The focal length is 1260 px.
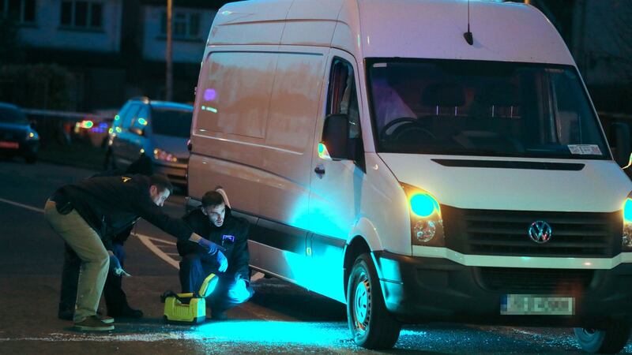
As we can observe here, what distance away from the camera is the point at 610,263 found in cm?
845

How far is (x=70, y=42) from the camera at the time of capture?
56.9 meters

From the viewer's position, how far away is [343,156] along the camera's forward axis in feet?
29.9

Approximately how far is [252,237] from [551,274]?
351 cm

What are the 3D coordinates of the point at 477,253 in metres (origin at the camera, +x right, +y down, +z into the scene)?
(1.06, 0.50, 8.25)

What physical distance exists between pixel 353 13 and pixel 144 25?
48942 mm

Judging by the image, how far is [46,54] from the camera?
56.3m

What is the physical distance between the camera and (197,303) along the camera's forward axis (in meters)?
9.76

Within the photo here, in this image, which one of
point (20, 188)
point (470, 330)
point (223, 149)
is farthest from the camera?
point (20, 188)

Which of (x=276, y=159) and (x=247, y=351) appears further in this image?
(x=276, y=159)

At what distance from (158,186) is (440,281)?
2388 mm

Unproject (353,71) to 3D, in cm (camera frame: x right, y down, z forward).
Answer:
(28, -80, 947)

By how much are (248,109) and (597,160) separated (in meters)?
3.58

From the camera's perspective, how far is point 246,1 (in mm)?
12500

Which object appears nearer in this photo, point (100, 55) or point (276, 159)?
point (276, 159)

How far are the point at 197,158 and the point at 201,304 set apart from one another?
3.06 m

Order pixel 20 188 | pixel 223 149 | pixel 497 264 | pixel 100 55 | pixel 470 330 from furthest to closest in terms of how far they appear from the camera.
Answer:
1. pixel 100 55
2. pixel 20 188
3. pixel 223 149
4. pixel 470 330
5. pixel 497 264

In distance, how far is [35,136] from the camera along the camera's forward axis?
32312mm

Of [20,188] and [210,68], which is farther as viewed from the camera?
[20,188]

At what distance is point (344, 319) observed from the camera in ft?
34.9

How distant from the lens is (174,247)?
15.5 meters

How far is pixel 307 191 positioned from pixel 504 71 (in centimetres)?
182

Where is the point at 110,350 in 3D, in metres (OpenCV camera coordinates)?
(-1.39, 1.17, 8.53)
